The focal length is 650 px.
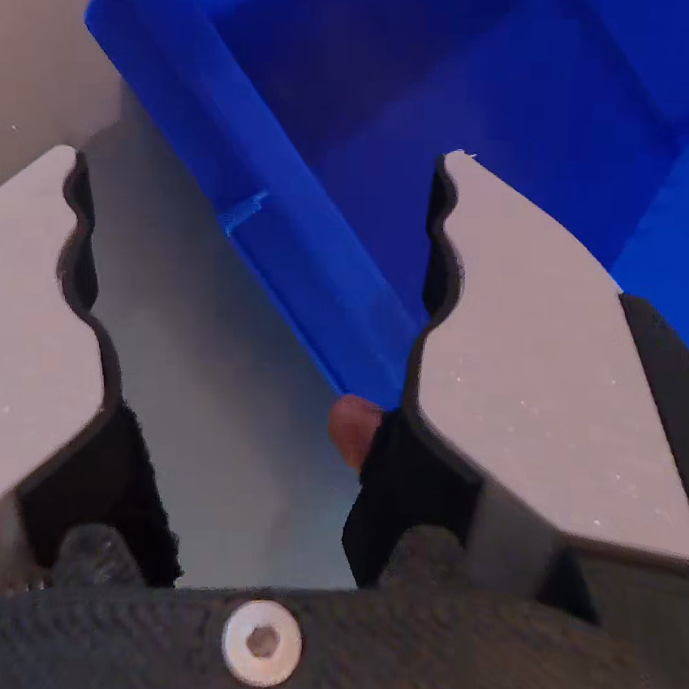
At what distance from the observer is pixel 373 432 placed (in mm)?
139

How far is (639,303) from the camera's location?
0.314 ft

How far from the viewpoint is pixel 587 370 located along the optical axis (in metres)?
0.09

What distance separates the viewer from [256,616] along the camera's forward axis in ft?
0.19

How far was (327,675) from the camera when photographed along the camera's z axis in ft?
0.18

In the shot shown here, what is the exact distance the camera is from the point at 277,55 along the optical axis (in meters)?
0.21

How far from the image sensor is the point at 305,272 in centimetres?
15.5

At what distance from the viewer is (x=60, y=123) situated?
16.5cm
